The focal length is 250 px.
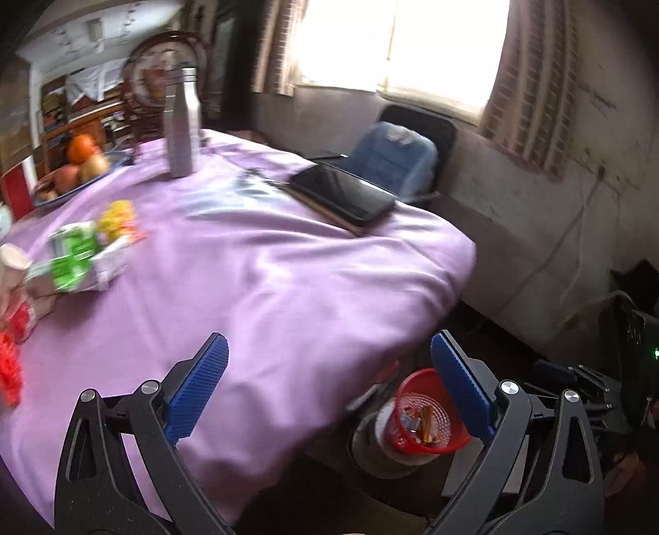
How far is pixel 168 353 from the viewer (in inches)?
5.14

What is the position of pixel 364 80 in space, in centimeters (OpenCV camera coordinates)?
(14.6, -80.4, 89.3)

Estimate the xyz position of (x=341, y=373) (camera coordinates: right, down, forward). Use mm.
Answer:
(6, 61, 134)

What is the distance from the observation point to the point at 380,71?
0.83 meters

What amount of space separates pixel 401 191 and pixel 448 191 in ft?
0.72

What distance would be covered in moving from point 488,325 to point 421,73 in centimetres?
111.1

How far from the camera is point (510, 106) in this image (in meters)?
0.49

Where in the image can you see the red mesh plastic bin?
(416,428)

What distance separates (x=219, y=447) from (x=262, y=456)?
0.02m

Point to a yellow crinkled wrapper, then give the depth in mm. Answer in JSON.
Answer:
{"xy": [120, 220], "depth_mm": 191}

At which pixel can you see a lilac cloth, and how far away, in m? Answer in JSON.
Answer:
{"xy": [268, 268], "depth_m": 0.204}

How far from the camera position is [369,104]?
36.91 inches

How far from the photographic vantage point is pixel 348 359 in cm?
14.0

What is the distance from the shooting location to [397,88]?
0.82m

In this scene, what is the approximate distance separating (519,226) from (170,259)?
3.272 feet

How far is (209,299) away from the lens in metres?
0.17

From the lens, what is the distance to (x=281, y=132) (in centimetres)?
135.8

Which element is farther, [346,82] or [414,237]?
[346,82]

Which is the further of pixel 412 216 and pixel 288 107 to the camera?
pixel 288 107

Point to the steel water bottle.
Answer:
(183, 124)

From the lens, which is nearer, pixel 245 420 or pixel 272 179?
pixel 245 420

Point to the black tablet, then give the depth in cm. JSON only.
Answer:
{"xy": [342, 194], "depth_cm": 29.9}

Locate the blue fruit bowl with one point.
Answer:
(115,163)
